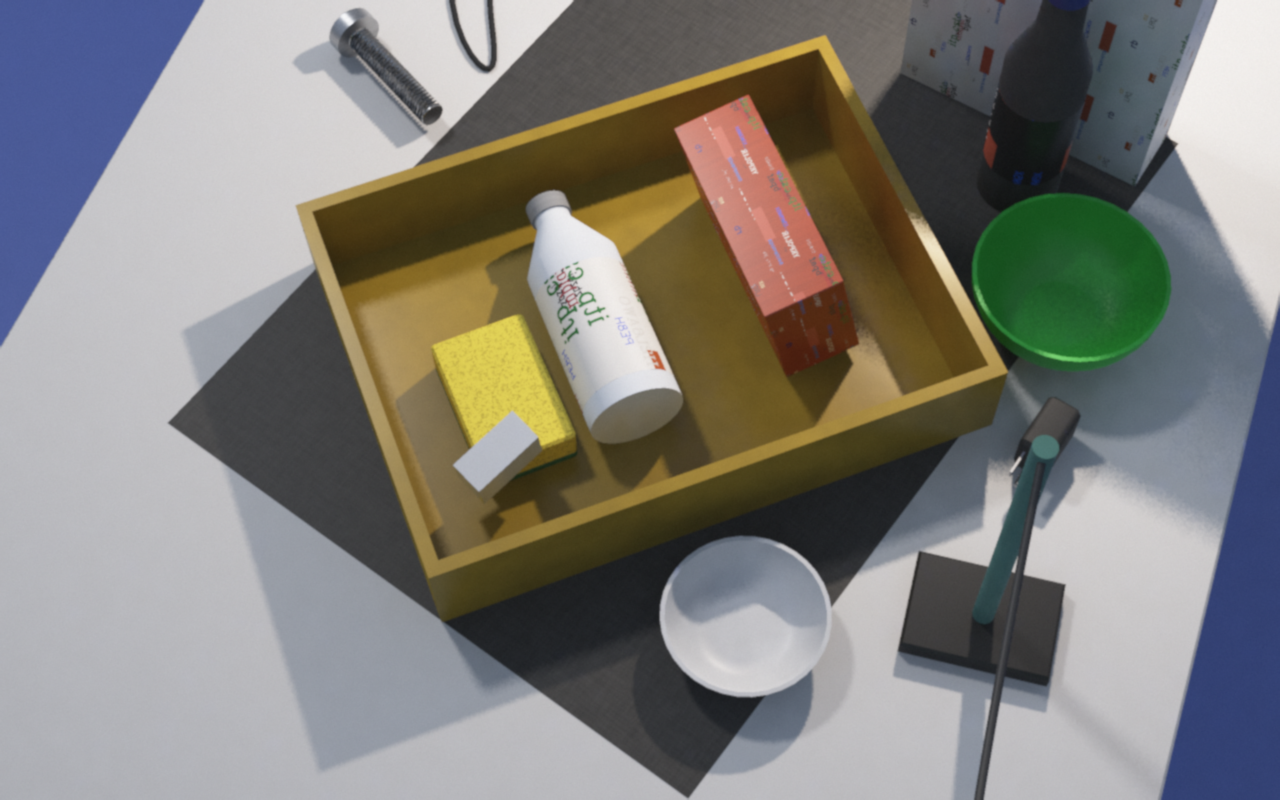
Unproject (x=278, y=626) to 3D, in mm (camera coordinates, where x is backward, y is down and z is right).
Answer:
(-1271, 149, -238)

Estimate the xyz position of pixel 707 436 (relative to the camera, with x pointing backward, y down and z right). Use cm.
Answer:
(-132.8, 2.5, 4.6)

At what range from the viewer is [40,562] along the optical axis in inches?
51.03

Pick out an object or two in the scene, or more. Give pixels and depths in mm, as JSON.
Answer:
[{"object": "bottle", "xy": [598, 326], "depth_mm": 1294}, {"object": "block", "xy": [498, 457], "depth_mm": 1253}]

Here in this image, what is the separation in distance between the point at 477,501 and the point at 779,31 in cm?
45.6

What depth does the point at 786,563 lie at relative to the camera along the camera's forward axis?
1.26 metres

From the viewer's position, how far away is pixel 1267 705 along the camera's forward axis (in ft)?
6.46

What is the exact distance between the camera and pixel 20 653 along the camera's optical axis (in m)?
1.27

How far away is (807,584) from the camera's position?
1.26m

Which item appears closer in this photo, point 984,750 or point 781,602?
point 984,750

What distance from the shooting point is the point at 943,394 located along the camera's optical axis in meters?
1.26

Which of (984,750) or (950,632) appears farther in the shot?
(950,632)

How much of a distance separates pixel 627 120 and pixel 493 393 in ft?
0.74

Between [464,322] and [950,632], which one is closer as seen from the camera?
[950,632]

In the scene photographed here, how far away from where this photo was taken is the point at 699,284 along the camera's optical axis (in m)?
1.39

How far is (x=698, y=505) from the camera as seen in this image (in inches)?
49.71

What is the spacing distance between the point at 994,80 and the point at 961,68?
2.7 cm

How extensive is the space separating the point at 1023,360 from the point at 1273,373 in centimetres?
90.7
